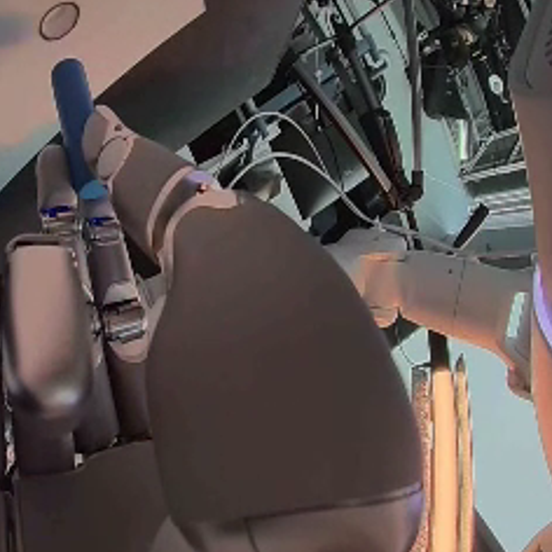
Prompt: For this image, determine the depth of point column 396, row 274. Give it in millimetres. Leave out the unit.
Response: 462

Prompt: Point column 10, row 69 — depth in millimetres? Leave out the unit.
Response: 101

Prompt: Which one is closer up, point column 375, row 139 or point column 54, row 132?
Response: point column 54, row 132

